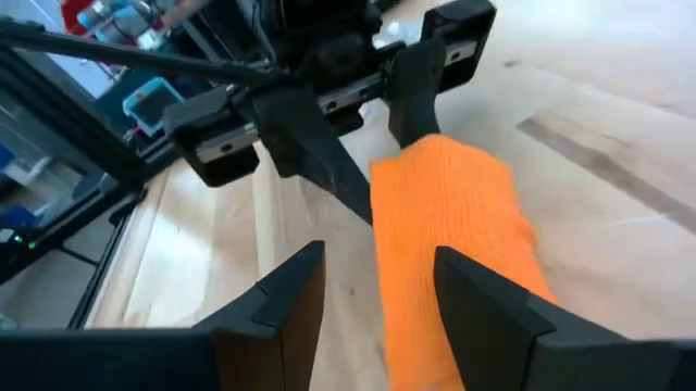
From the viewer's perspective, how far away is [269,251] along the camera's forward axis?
235 mm

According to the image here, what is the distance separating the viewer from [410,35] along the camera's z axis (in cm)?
35.6

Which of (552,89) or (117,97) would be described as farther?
(117,97)

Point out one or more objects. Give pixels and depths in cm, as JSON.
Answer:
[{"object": "roll", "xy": [451, 234], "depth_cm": 12.5}]

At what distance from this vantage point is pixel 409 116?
0.173 metres

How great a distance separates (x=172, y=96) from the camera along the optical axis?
1.916 metres

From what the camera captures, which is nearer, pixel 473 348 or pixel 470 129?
pixel 473 348

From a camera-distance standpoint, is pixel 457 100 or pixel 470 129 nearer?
pixel 470 129

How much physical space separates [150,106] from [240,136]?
2082 mm

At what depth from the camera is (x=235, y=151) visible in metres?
0.196

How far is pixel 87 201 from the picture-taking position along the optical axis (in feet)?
1.666

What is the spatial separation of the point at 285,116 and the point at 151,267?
228 millimetres

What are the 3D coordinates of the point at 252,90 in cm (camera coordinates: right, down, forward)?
(-4.6, -5.1, 16.6)

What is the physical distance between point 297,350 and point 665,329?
11.3cm

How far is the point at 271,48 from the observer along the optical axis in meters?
0.175

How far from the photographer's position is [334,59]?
0.176 metres

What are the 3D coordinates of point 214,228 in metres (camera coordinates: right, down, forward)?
(-0.114, 0.026, 0.295)

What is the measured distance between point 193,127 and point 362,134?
5.45 inches
